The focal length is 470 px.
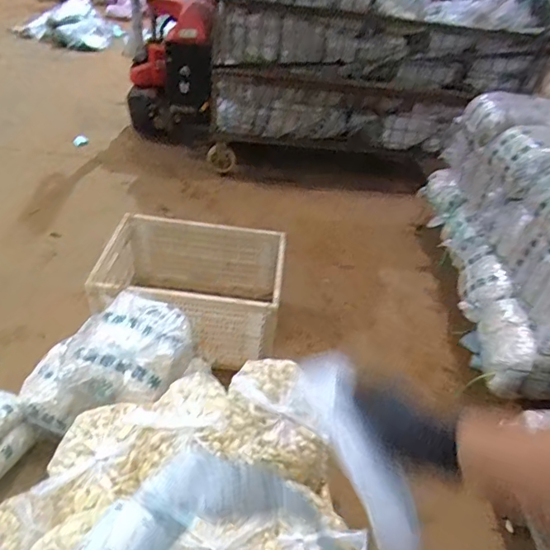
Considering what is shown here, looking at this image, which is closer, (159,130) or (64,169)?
(64,169)

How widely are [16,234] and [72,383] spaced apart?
4.092 ft

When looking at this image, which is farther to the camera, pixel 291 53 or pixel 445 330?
pixel 291 53

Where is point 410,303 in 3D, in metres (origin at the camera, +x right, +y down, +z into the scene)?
(0.526, 0.110, 1.809)

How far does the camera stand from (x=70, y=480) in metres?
0.814

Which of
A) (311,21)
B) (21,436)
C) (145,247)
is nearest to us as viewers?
(21,436)

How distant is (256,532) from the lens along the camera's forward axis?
26.07 inches

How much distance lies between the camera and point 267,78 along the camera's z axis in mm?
2182

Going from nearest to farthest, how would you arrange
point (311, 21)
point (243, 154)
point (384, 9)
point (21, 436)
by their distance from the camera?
1. point (21, 436)
2. point (311, 21)
3. point (384, 9)
4. point (243, 154)

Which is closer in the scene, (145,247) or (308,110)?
(145,247)

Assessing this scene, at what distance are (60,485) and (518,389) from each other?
1.146m

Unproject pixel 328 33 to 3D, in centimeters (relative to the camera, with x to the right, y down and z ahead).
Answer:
(22.7, -103.1, 199.3)

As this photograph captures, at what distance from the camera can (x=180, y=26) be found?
2280 mm

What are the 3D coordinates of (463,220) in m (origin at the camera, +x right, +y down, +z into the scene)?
(0.741, -0.216, 1.833)

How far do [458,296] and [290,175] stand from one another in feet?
4.843

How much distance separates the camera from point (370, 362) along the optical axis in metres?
1.657

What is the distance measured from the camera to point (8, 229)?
6.608ft

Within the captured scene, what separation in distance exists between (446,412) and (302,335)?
532 millimetres

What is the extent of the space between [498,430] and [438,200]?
113.6 centimetres

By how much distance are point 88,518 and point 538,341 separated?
3.738 ft

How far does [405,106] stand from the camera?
2.338 meters

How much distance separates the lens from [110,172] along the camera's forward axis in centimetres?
237.8

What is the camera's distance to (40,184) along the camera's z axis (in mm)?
2259
